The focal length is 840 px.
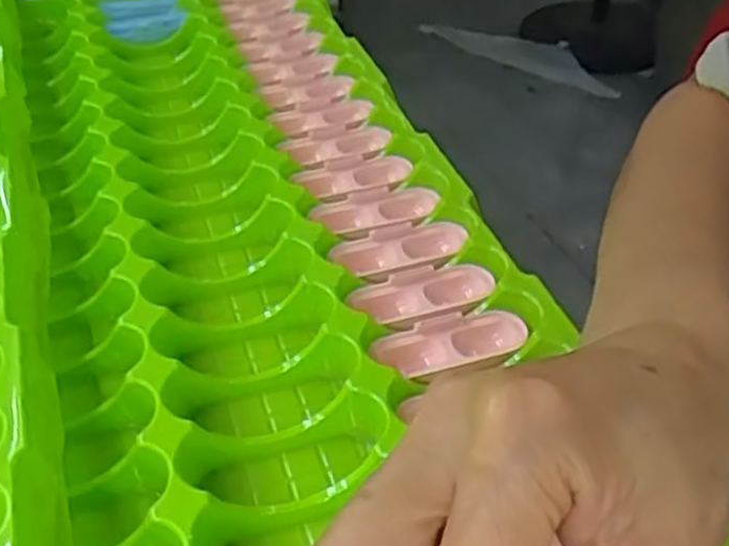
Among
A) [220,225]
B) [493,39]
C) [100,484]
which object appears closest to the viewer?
[100,484]

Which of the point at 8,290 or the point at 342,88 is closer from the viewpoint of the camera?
the point at 8,290

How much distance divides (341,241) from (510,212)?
4.436ft

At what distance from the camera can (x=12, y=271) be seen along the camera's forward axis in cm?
32.3

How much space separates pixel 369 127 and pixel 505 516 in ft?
1.054

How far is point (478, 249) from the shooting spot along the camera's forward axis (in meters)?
0.361

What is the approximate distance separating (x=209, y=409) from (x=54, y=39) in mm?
333

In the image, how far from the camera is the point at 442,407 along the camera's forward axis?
18.4 cm

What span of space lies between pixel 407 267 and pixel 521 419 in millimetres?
197

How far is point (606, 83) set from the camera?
2011 mm

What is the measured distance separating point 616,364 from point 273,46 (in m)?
0.394

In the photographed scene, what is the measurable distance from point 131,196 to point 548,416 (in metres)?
0.276

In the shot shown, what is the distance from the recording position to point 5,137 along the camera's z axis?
1.288ft

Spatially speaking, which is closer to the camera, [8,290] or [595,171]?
[8,290]

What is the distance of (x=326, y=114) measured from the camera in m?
0.464

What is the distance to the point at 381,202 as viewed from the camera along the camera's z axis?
15.81 inches

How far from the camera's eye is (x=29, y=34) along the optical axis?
550 millimetres

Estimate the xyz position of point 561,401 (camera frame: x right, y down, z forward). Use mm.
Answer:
(39, 26, 168)

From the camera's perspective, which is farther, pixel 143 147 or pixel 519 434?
pixel 143 147

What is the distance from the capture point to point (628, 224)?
11.85 inches

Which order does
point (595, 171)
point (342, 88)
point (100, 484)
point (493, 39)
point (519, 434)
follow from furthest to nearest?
1. point (493, 39)
2. point (595, 171)
3. point (342, 88)
4. point (100, 484)
5. point (519, 434)

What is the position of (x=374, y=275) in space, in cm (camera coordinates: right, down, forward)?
(0.4, 0.1, 35.7)

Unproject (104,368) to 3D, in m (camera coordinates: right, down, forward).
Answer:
(-0.106, 0.039, 0.339)
